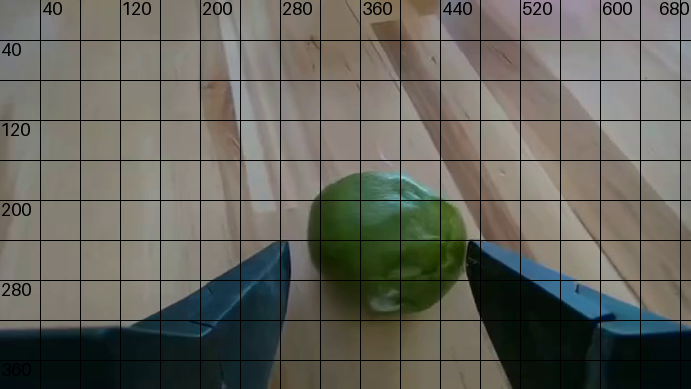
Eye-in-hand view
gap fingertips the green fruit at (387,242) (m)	0.012
